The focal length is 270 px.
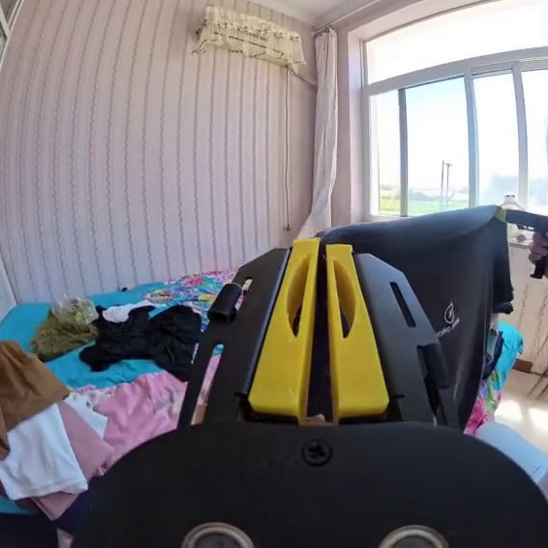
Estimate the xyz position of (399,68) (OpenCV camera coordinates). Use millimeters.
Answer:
(1054, -1832, 1801)

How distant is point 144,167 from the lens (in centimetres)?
177.0

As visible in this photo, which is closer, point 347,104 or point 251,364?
point 251,364

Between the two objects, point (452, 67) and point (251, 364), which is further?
point (452, 67)

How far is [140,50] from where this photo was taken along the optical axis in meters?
1.48

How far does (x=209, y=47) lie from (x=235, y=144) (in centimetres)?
85.5

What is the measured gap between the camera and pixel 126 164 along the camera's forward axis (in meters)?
1.70

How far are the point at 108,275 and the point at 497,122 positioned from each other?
2.93 metres

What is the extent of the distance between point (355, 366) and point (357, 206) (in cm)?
249.9

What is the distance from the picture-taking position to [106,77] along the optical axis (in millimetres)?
1432

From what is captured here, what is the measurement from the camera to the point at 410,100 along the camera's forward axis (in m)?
1.79

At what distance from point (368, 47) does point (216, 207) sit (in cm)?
215.1

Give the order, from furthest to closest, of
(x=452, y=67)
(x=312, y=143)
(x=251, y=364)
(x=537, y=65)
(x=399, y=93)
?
1. (x=312, y=143)
2. (x=399, y=93)
3. (x=452, y=67)
4. (x=537, y=65)
5. (x=251, y=364)

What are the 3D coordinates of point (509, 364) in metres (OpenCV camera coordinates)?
(0.914, 0.405, 0.798)

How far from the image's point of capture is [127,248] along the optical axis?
1842 mm

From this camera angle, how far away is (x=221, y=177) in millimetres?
2090

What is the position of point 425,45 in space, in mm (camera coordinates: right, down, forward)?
(1189, -1899, 1509)

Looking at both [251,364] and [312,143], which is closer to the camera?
[251,364]

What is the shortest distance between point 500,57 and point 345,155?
154.7cm

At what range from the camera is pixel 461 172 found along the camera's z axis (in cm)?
158.2

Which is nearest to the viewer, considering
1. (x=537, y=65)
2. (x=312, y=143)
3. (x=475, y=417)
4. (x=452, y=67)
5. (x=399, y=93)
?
(x=475, y=417)

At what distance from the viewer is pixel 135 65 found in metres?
1.50

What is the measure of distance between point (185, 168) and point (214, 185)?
0.873 ft
